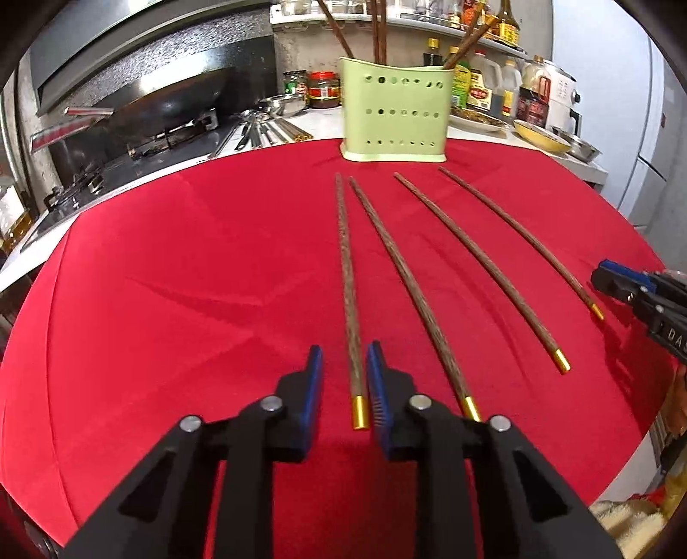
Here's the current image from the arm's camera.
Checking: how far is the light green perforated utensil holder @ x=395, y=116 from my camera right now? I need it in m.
0.263 meters
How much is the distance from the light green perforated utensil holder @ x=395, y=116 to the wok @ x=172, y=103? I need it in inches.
16.8 inches
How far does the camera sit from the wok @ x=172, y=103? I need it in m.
0.335 meters
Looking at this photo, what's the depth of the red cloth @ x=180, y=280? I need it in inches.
6.8 inches
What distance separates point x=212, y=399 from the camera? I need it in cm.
11.6 centimeters
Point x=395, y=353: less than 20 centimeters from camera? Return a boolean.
true
